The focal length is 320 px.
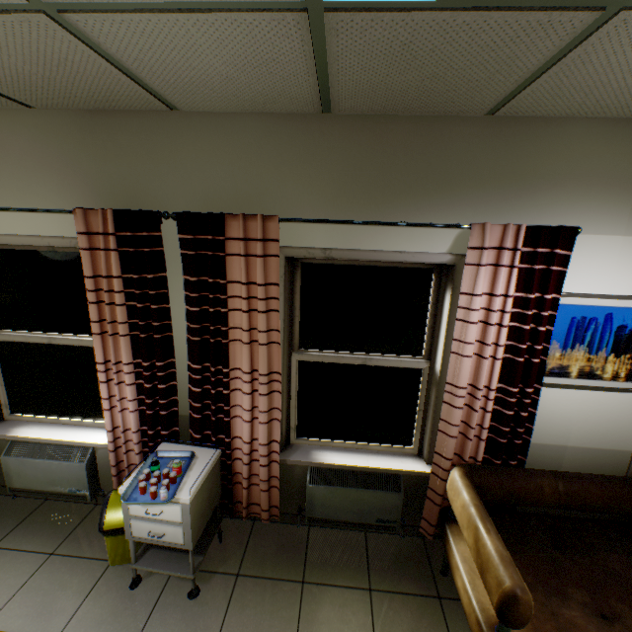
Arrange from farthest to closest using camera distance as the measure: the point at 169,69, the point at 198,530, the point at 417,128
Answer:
the point at 198,530 → the point at 417,128 → the point at 169,69

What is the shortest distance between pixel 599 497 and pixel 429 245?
6.76 feet

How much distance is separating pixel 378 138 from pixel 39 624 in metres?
3.87

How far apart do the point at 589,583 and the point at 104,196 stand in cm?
407

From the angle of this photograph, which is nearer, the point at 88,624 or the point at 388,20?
the point at 388,20

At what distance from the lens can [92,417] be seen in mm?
2914

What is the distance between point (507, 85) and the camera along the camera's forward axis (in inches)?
62.2

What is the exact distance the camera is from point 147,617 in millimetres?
2117

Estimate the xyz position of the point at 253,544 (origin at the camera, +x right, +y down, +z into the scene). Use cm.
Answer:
(-53, 191, 265)

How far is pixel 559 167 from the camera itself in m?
2.03

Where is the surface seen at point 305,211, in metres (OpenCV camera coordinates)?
(-0.07, -0.73, 2.22)

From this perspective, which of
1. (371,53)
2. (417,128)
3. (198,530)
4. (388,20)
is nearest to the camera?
(388,20)

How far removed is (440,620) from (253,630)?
4.17ft

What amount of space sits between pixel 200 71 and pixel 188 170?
0.75m

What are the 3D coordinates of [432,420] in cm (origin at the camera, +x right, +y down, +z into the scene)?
(92, 83, 251)

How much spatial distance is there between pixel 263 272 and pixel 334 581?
2371 mm

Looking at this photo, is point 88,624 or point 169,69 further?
point 88,624

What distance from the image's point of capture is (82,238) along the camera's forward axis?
2.20m

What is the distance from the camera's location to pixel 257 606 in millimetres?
2205

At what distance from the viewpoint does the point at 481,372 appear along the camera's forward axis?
2.18m

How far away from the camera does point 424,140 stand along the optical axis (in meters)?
2.06

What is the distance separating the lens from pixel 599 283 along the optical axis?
2184 mm

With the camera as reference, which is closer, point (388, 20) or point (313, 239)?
point (388, 20)
